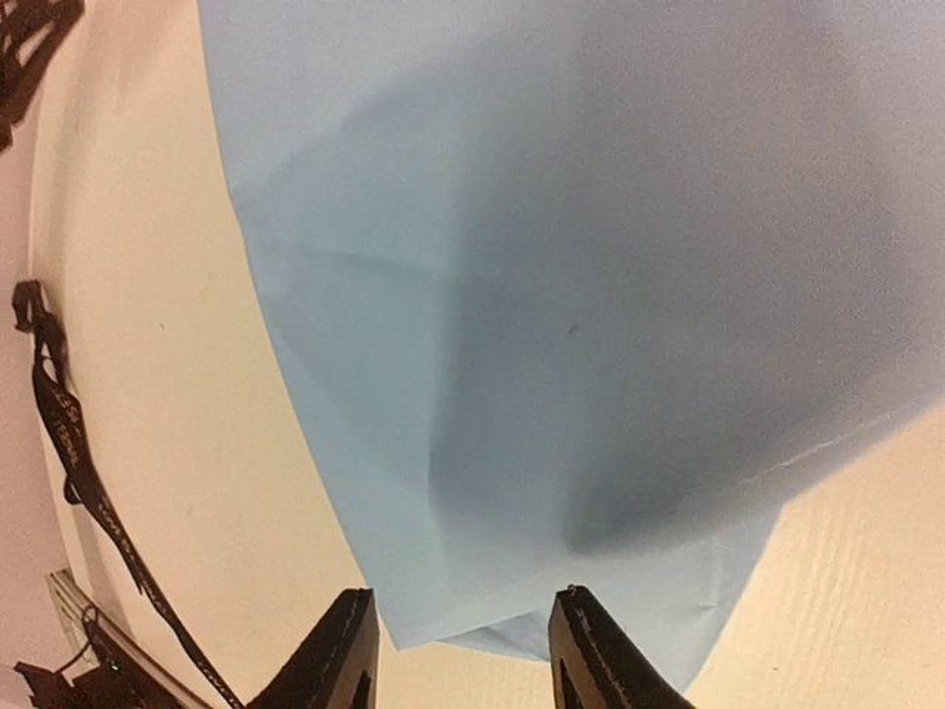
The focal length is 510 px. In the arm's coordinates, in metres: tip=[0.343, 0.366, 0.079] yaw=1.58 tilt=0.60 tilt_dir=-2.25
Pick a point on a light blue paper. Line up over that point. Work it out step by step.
Light blue paper: at (592, 279)
Spot straight below the gripper: (581, 484)
Offset right in the image ≈ 0.002 m
Offset up in the image ≈ 0.069 m
Image right, in the arm's axes = (cos(yaw), sin(yaw)) = (cos(1.58), sin(1.58)) = (-0.009, 1.000)
Image up, in the arm's axes = (-sin(yaw), cos(yaw)) = (-1.000, -0.009)
Move = offset right × image right + offset up × image up = 0.002 × (-0.009, 1.000) + 0.069 × (-1.000, -0.009) = (-0.069, 0.001) m
Target = tip + move = (0.343, 0.366) + (-0.069, 0.001) = (0.274, 0.367) m
Length of the move = √((-0.069)² + 0.001²) = 0.069 m
Lined up before moving (within 0.02 m)? 0.069 ≥ 0.02, so no
